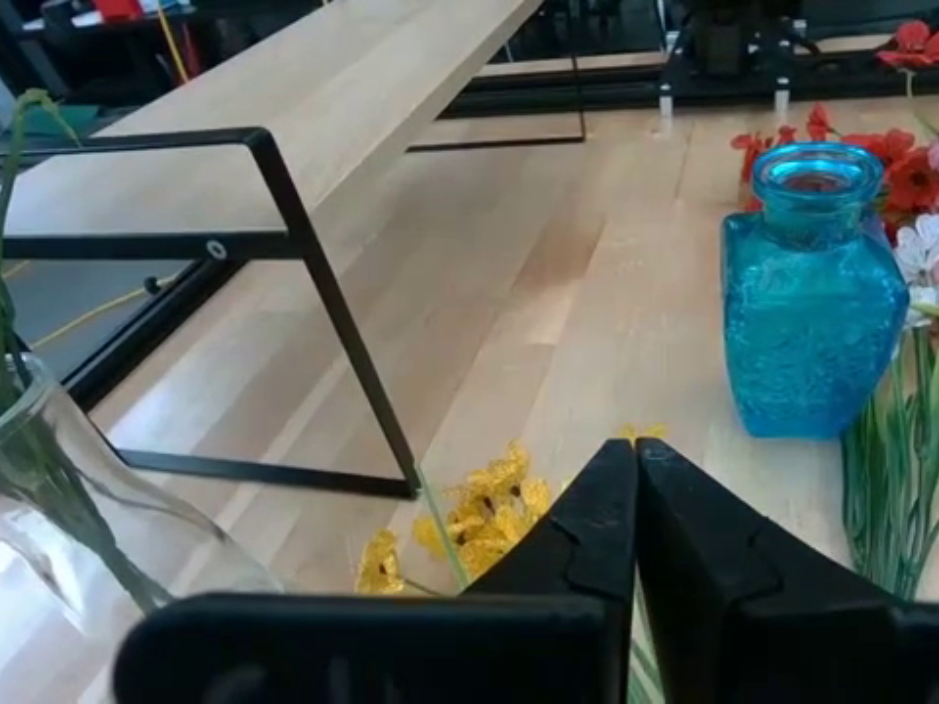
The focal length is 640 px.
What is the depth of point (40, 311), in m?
2.221
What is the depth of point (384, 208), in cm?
55.5
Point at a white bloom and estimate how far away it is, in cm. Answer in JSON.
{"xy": [922, 251], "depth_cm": 33.1}
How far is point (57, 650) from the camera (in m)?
0.274
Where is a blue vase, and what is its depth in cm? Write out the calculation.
Position in the image: (816, 300)
Endpoints: (722, 290), (906, 290)
Apparent size = 906 - 722 = 184 px
Real size: about 6.6 cm
Distance = focal length * real size / apparent size = 640 * 6.6 / 184 = 23.0 cm
